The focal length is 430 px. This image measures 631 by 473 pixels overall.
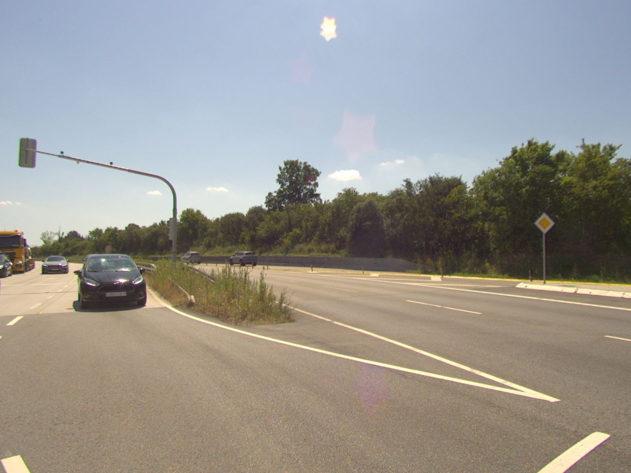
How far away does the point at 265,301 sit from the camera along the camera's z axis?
422 inches

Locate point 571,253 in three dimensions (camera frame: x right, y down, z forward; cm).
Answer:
(1786, 113, 3040)

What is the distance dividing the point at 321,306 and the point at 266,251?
4260cm

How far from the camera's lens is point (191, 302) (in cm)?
1241

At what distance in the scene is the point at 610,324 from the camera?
8614mm

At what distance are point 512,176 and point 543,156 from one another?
10.9ft

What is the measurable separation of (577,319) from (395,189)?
31.4 m

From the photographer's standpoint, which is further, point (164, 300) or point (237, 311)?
point (164, 300)

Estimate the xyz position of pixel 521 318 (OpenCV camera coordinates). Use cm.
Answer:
(449, 174, 949)

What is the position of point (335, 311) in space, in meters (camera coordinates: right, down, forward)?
(0.50, 1.86, 11.06)

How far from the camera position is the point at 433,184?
37.1 metres

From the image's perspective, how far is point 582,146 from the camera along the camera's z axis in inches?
1236

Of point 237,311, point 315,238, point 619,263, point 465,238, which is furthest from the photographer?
point 315,238

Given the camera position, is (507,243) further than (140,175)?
Yes

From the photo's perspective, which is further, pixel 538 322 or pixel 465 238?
pixel 465 238

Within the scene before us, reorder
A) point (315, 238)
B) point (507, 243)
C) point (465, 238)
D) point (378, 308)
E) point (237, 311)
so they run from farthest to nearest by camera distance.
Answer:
point (315, 238) > point (465, 238) > point (507, 243) > point (378, 308) > point (237, 311)

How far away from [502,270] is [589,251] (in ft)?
18.6

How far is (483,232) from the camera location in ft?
117

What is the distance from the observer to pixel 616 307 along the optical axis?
432 inches

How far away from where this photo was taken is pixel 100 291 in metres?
12.3

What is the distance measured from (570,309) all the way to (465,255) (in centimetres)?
2423

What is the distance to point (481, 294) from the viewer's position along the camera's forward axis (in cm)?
1427

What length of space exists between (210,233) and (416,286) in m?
60.3
